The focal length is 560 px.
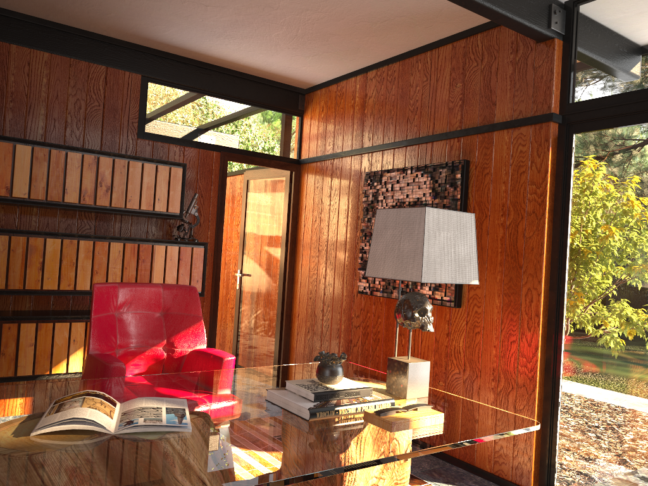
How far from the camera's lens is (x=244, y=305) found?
5.19m

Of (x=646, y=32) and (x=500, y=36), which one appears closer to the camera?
(x=646, y=32)

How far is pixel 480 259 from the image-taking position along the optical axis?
3210 millimetres

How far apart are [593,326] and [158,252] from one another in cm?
268

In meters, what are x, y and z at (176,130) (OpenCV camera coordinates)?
(-1.11, -0.85, 4.21)

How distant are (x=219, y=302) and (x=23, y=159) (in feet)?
9.64

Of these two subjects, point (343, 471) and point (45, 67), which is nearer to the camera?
point (343, 471)

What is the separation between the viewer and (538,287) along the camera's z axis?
2.90 metres

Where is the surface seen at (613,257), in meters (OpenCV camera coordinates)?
(1.38, 0.07, 2.68)

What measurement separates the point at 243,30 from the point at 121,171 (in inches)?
47.6

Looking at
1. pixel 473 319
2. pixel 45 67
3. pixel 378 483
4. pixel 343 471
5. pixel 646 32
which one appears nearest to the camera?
pixel 343 471

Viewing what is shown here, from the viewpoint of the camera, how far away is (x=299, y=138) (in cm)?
483

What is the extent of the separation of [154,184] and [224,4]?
127 cm

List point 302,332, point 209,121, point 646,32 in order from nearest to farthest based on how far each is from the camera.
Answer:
point 646,32, point 209,121, point 302,332

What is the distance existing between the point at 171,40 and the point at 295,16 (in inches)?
40.1

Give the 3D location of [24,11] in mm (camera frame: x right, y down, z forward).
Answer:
(-1877, -1456, 3524)

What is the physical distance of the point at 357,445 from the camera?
1591 mm

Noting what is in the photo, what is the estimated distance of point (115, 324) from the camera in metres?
2.87

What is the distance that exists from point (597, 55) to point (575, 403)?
1.74 metres

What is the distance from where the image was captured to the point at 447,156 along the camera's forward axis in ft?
11.4

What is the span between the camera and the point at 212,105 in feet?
14.3

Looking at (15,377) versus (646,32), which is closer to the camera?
(646,32)

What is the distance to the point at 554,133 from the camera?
2.92 metres
